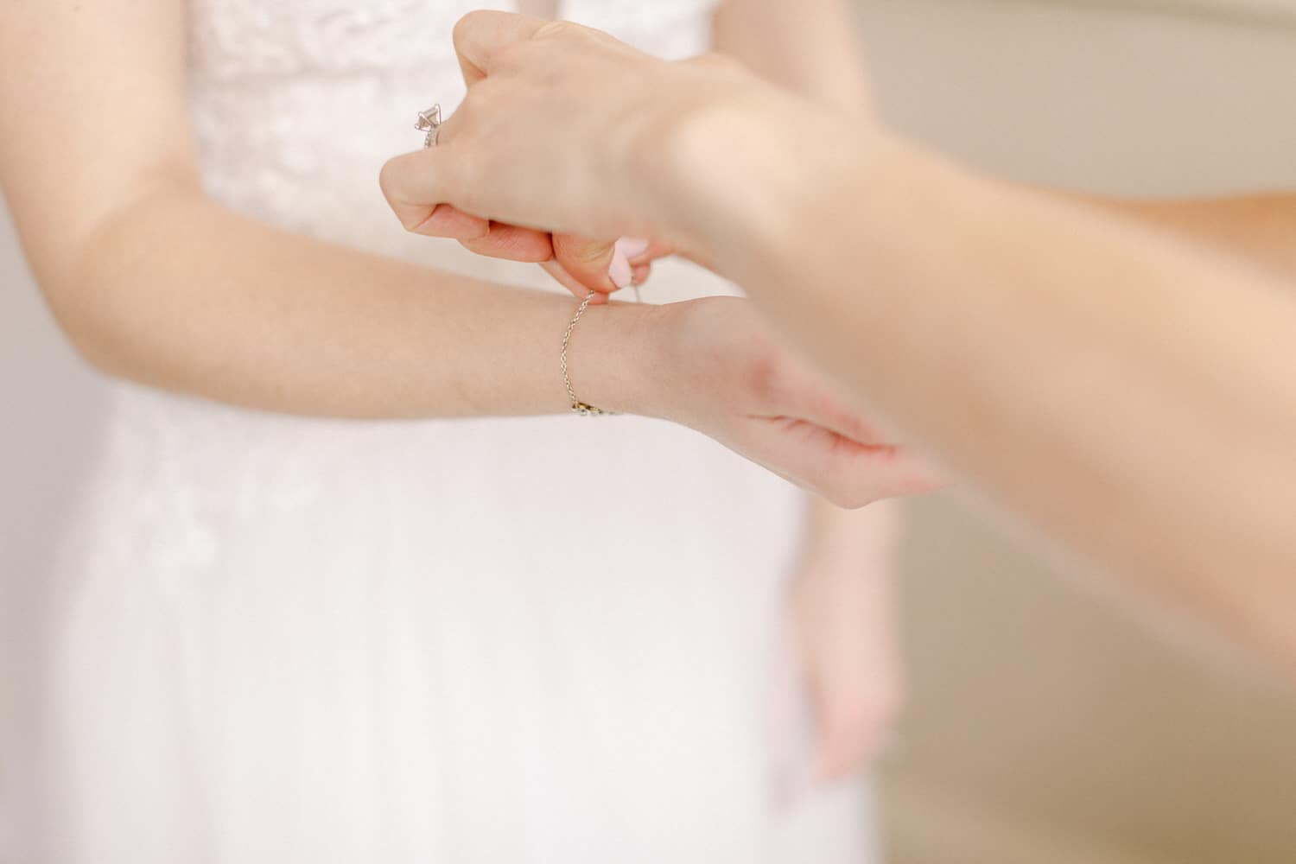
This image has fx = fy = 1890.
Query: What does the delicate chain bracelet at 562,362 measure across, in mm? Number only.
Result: 52
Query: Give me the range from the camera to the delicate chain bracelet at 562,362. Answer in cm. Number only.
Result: 81.1
